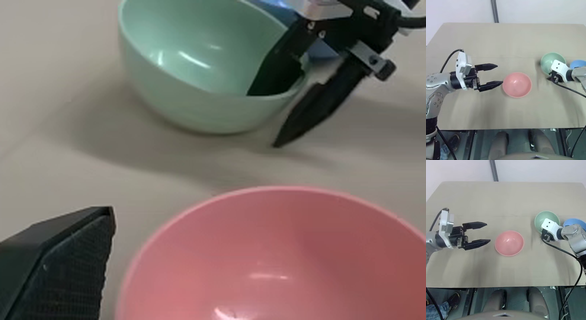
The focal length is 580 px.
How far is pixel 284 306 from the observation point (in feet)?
0.86

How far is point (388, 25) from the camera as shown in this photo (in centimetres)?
31.7

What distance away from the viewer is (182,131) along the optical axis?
15.29 inches

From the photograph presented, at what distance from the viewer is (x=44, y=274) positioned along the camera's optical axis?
7.3cm

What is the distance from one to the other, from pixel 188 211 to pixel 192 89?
113 millimetres

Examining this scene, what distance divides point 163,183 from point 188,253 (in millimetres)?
99

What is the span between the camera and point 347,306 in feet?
0.83

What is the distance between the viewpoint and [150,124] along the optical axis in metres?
0.39

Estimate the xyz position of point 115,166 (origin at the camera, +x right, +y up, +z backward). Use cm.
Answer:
(-5.9, -0.4, -35.8)

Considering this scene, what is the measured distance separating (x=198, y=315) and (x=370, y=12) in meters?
0.19

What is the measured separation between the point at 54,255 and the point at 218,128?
299 millimetres

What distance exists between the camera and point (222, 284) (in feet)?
0.85

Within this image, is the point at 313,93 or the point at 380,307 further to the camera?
the point at 313,93

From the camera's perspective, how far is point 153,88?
36.0 cm

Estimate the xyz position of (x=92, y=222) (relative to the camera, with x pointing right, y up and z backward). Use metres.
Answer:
(-0.019, -0.010, -0.094)

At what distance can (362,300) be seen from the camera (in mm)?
251

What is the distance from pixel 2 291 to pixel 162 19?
0.37m

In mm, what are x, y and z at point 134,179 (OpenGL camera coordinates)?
(-46, -12, -348)

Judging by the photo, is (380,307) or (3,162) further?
(3,162)

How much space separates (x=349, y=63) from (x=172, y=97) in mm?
110

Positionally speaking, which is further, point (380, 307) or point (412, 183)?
point (412, 183)
